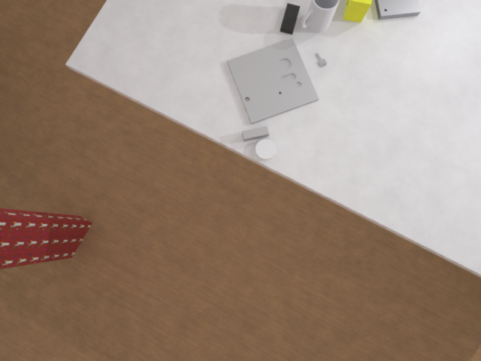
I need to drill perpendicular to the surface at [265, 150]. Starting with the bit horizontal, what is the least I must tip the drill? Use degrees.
90°.
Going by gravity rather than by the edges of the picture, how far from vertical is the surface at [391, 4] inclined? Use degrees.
90°.
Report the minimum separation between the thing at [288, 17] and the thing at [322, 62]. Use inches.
3.7 inches.
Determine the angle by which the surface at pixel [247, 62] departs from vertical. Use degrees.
90°.
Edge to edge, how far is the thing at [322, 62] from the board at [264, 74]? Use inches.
1.8 inches.
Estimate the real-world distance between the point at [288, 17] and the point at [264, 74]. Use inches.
7.6 inches.
